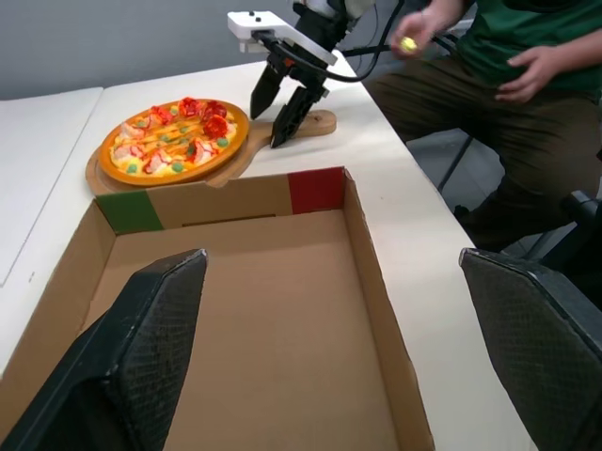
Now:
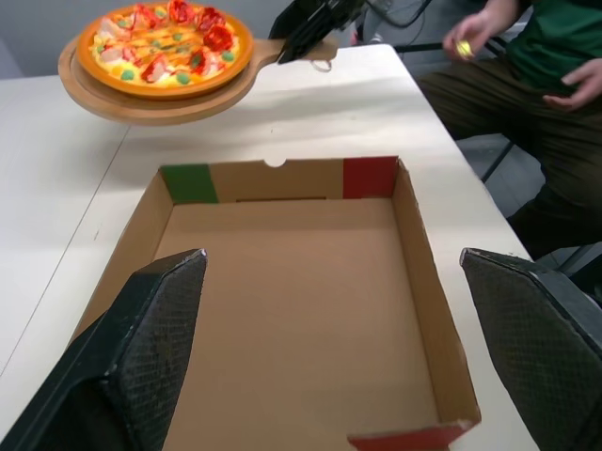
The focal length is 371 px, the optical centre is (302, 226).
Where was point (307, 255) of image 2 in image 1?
[257, 277]
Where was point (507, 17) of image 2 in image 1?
[451, 14]
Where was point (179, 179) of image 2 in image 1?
[118, 209]
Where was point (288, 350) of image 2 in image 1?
[238, 386]
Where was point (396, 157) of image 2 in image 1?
[342, 167]
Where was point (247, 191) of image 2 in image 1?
[193, 214]
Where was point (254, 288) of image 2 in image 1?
[201, 320]
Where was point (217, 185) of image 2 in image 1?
[159, 211]
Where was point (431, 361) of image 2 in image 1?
[387, 382]
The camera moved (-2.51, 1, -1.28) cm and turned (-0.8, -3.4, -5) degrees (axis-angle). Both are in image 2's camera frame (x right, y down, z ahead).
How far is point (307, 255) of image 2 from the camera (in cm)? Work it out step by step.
Same point in image 1: (257, 277)
Lens distortion: small
Corrected for the turn = (257, 277) rotated by (0.8, 3.4, 5) degrees = (275, 268)
Disparity in x = 275 - 307 = -32 px
Pixels from centre = 275 - 302 = -27 px
Depth = (focal length × move right - pixels from centre × move ahead) / disparity = (371 × (-2.51) - (-27) × (-1.28)) / (-32) = (-931.21 - 34.56) / (-32) = -965.77 / (-32) = 30.2 cm
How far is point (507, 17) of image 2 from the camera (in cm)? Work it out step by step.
Same point in image 1: (451, 14)
Lens distortion: small
Corrected for the turn = (451, 14) rotated by (0.8, 3.4, 5) degrees = (498, 16)
Disparity in x = 498 - 507 = -9 px, too small to triangulate
Depth ≈ 70.7 cm
